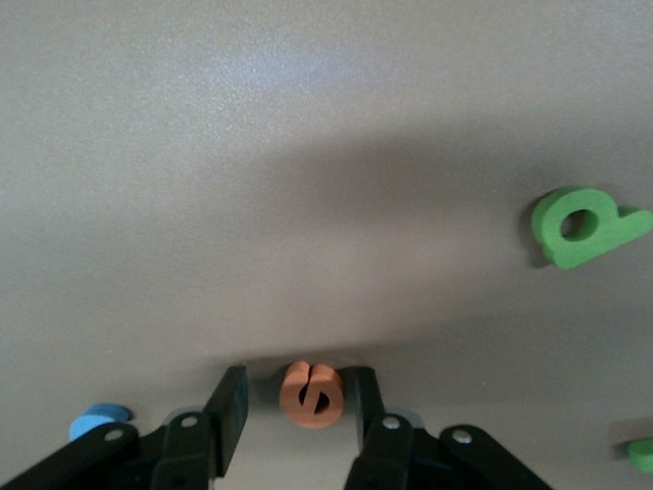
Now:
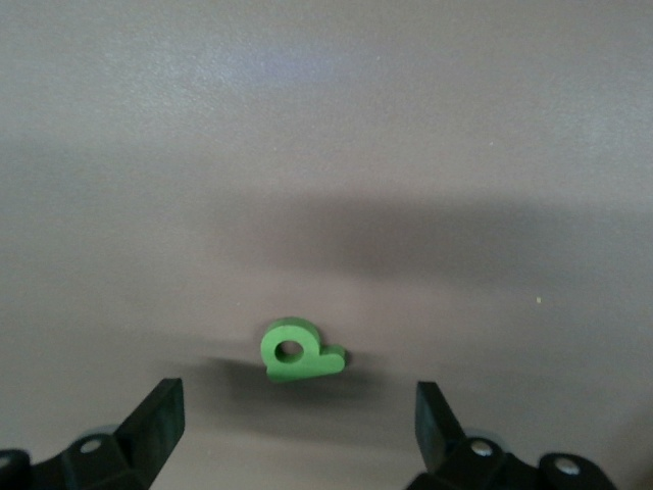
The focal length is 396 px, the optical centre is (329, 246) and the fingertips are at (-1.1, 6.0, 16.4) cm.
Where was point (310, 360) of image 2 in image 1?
[608, 228]
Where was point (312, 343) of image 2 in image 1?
[608, 205]
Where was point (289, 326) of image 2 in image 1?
[574, 192]
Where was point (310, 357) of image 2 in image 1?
[608, 224]
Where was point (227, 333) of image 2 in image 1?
[480, 227]
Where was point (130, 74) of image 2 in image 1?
out of view
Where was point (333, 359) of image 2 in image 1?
[637, 219]
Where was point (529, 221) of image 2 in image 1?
out of view
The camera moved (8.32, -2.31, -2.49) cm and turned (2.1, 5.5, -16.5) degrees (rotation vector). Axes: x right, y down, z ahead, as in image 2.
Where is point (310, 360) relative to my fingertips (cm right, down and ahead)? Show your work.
In image 1: (608, 228)
Lens distortion: small
With the camera's turn undone = (608, 228) rotated by (-2.1, -5.5, 16.5) degrees = (548, 313)
Disparity in x = 548 - 310 = 238 px
Pixels from centre = 548 - 329 = 219 px
Depth = (focal length × move right - pixels from centre × move ahead) / disparity = (396 × 8.32 - 219 × (-2.49)) / 238 = (3294.72 - (-545.31)) / 238 = 3840.03 / 238 = 16.1 cm
Right of the camera = (x - centre x) × depth / focal length = (310 - 329) × 16.1 / 396 = -0.8 cm
Down from the camera = (y - centre y) × depth / focal length = (360 - 246) × 16.1 / 396 = 4.6 cm
Offset = (right, down, depth) - fingertips = (-0.8, 4.6, 16.1) - (-1.1, 6.0, 16.4) = (0.3, -1.4, -0.3) cm
Would the fingertips close on that exact spot? maybe
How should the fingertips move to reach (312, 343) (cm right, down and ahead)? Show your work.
In image 1: (608, 205)
Lens distortion: small
With the camera's turn undone = (608, 205) rotated by (-2.1, -5.5, 16.5) degrees = (553, 292)
Disparity in x = 553 - 312 = 241 px
Pixels from centre = 553 - 329 = 224 px
Depth = (focal length × move right - pixels from centre × move ahead) / disparity = (396 × 8.32 - 224 × (-2.49)) / 241 = (3294.72 - (-557.76)) / 241 = 3852.48 / 241 = 16.0 cm
Right of the camera = (x - centre x) × depth / focal length = (312 - 329) × 16.0 / 396 = -0.7 cm
Down from the camera = (y - centre y) × depth / focal length = (343 - 246) × 16.0 / 396 = 3.9 cm
Offset = (right, down, depth) - fingertips = (-0.7, 3.9, 16.0) - (-1.1, 6.0, 16.4) = (0.4, -2.1, -0.4) cm
Would the fingertips close on that exact spot? no
